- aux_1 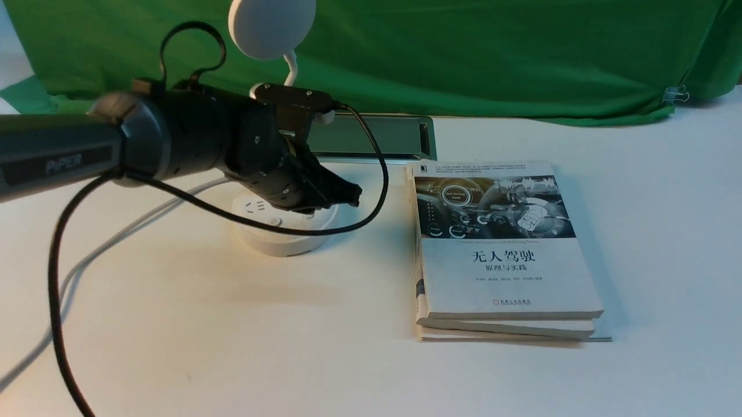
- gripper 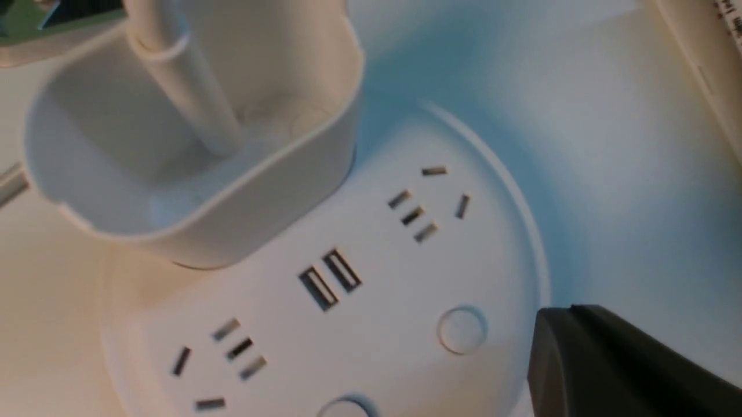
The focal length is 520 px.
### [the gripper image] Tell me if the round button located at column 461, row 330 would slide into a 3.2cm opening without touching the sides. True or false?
true

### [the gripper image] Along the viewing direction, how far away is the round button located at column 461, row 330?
13.9cm

